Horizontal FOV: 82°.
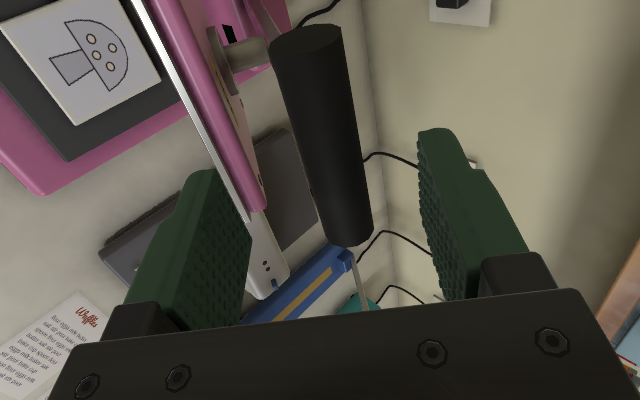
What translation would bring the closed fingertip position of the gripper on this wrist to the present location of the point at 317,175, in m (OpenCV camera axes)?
(-0.003, -0.007, 0.011)

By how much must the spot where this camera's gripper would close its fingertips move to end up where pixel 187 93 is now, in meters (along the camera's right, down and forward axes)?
(-0.065, -0.048, 0.046)

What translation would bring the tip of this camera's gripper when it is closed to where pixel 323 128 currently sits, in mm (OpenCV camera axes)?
(0, -21, -5)

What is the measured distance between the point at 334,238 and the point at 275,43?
0.281 feet

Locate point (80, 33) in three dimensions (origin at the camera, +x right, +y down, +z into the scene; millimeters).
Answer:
(-201, -139, 311)

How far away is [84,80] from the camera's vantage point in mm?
326

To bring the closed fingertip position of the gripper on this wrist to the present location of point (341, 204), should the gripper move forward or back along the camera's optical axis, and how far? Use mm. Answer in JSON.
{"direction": "forward", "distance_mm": 19}

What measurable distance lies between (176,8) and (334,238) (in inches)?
4.70

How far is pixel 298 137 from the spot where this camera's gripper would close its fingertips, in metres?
0.022

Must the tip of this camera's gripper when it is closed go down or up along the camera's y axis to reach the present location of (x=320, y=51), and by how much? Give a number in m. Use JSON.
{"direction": "up", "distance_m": 0.041}

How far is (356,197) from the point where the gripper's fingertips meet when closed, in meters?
0.023

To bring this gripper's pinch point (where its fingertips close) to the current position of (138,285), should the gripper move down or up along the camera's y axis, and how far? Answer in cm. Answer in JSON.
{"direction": "down", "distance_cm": 2.4}

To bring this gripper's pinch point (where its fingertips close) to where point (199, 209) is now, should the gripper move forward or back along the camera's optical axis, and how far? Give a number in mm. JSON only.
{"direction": "back", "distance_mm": 23}

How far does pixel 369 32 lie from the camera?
610 millimetres

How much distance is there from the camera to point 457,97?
0.561 metres

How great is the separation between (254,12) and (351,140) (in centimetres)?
19.2

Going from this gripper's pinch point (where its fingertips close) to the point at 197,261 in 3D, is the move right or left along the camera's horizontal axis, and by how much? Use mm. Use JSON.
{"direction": "left", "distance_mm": 34}

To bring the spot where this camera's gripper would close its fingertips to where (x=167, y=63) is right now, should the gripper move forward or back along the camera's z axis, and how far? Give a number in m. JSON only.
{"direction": "forward", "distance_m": 0.036}

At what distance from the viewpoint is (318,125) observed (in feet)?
0.410

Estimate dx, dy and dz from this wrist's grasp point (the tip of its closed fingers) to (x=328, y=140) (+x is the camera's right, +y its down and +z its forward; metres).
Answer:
(0.001, -0.018, -0.002)
